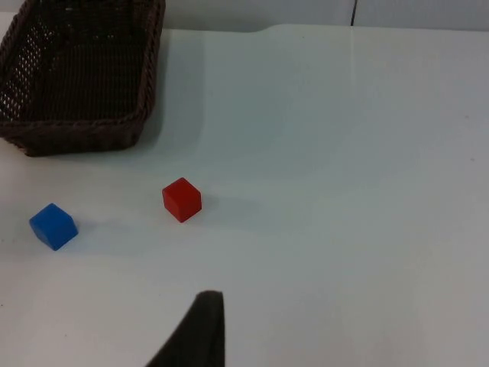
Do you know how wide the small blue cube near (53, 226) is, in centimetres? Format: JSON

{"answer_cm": 3.7}

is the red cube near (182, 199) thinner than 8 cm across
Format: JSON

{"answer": true}

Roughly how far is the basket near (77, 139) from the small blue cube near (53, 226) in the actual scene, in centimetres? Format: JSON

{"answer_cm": 11.5}

